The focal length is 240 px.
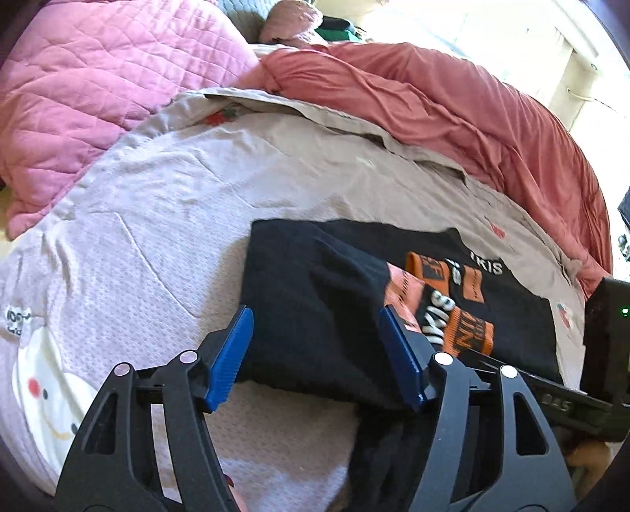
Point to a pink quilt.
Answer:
(99, 83)

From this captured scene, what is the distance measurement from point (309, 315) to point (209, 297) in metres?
0.078

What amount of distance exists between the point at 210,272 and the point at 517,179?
787 millimetres

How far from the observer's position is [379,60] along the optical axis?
0.489 meters

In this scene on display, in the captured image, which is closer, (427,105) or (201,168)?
(201,168)

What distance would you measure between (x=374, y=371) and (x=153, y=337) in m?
0.142

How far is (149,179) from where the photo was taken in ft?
0.709

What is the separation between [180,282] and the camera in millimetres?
163

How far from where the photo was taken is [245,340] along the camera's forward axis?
99mm

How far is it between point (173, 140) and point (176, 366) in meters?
0.315

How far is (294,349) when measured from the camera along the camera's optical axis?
0.417 ft

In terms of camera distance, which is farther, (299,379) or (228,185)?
(228,185)

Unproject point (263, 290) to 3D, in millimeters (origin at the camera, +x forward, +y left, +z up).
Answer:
(152, 32, -24)

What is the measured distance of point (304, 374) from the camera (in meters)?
0.118

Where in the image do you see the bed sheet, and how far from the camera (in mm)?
(165, 221), 193 mm

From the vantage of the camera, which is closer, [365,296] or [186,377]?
[186,377]

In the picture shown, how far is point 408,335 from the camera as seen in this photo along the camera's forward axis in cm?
8.7

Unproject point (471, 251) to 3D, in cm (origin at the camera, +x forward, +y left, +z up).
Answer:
(30.7, -23.4, 0.0)

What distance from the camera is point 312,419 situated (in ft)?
0.410

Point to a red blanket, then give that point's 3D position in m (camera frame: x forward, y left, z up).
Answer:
(453, 118), at (0.468, -0.349, 0.333)
